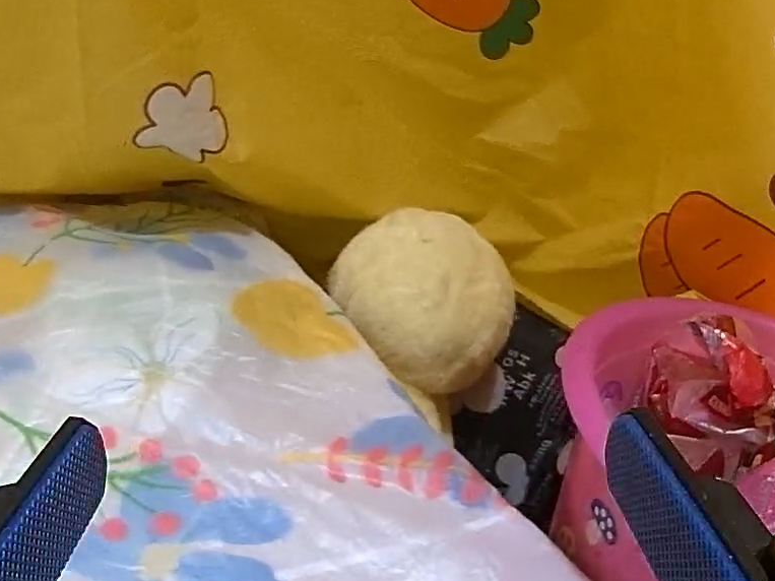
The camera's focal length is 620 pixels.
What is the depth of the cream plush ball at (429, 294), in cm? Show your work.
True size ≈ 13.3 cm
Endpoints: (372, 223), (487, 364)
Apparent size = √((487 − 372)² + (364 − 223)²) = 182 px
Distance = focal length × true size / apparent size = 620 × 13.3 / 182 = 45.3 cm
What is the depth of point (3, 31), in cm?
30.1
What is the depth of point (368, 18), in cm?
47.2
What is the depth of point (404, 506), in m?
0.265
